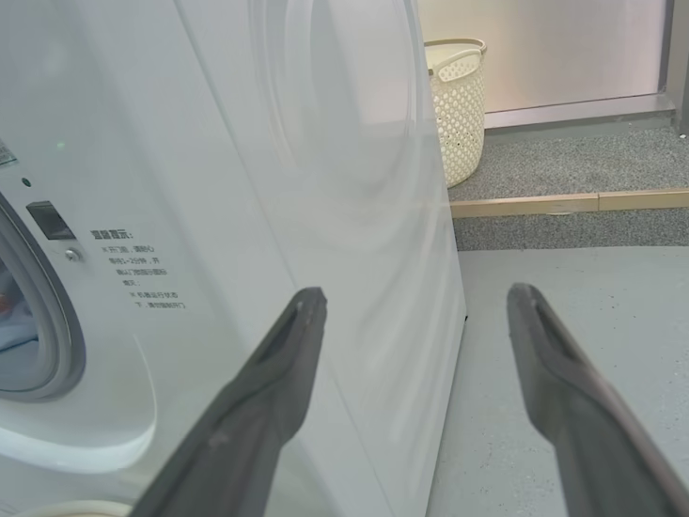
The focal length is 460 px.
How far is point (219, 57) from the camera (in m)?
0.21
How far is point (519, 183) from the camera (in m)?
0.87
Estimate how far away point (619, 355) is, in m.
0.66
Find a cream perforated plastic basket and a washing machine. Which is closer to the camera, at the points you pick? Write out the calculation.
Cream perforated plastic basket: pixel (453, 54), depth ≈ 81.4 cm
Washing machine: pixel (128, 137), depth ≈ 17.3 cm
Comparison: 17.3 < 81.4
Closer: washing machine
